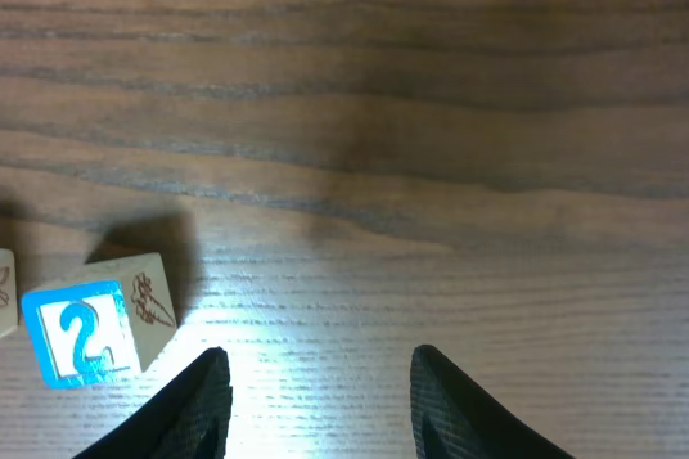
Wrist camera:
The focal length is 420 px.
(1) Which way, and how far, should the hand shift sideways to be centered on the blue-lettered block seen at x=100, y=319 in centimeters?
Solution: Left 5.9 centimetres.
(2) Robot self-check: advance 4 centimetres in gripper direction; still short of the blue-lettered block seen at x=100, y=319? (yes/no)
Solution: No.
